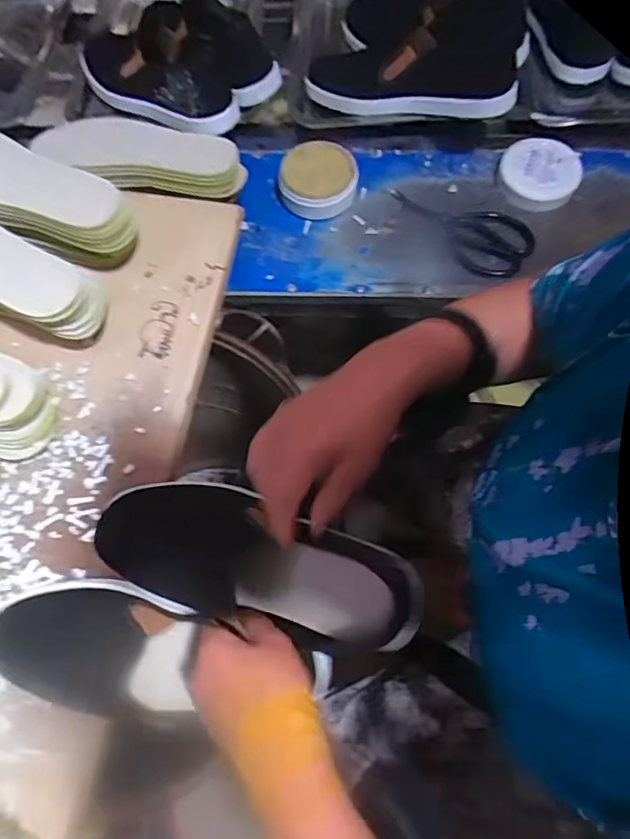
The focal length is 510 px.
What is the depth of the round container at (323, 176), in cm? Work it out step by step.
Opposite edges: (277, 181), (358, 181)
Physical size ≈ 10.9 cm
Size in pixels = 358 - 277 = 81 px
Depth = focal length * physical size / size in pixels = 510 * 10.9 / 81 = 68.6 cm
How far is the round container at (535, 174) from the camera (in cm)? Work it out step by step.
Opposite edges: (497, 174), (583, 174)
Physical size ≈ 11.4 cm
Size in pixels = 583 - 497 = 86 px
Depth = focal length * physical size / size in pixels = 510 * 11.4 / 86 = 67.6 cm
